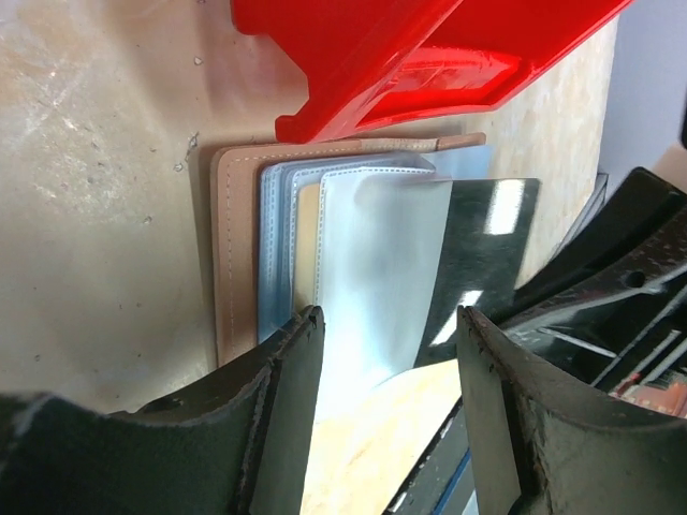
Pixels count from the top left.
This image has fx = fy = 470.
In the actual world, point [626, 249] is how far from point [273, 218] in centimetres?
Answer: 16.6 cm
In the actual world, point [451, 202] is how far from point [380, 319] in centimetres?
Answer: 5.2 cm
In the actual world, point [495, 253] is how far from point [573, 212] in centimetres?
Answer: 40.4 cm
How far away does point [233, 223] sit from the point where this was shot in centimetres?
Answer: 12.9 cm
